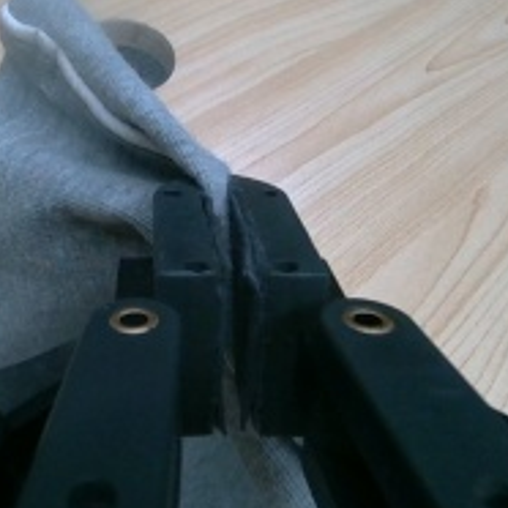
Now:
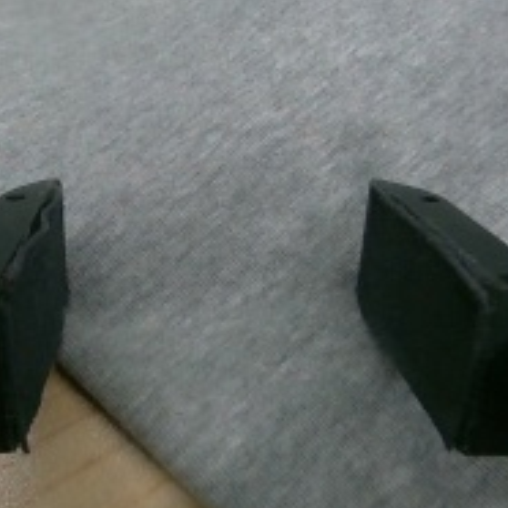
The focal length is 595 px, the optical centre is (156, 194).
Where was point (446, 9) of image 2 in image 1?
out of view
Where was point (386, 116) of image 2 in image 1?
out of view
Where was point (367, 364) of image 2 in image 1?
out of view
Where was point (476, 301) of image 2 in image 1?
on the gripper
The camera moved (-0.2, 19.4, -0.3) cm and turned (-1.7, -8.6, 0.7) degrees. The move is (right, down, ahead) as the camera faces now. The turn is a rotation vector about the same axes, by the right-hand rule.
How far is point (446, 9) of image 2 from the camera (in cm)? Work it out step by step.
In image 1: out of view, so can't triangulate
Depth by eye ≈ 13.0 cm
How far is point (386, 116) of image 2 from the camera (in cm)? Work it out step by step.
In image 1: out of view, so can't triangulate
Depth by eye ≈ 11.2 cm
